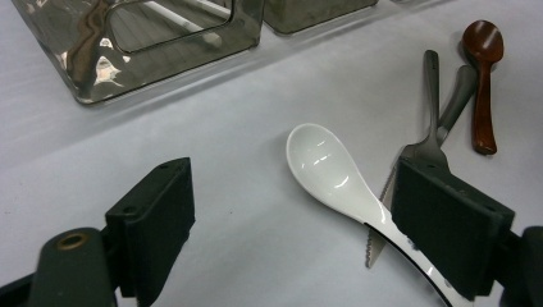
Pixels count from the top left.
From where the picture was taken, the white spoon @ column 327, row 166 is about 0.18 m away.
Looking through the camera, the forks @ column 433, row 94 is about 0.24 m away.
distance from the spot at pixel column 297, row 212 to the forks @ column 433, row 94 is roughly 0.17 m
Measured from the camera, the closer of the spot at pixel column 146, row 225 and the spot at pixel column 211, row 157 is the spot at pixel column 146, row 225.
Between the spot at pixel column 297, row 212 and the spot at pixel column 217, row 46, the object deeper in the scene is the spot at pixel column 217, row 46.
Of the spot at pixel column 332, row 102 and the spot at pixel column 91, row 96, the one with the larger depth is the spot at pixel column 332, row 102.
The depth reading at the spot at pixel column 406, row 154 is 0.20 m.
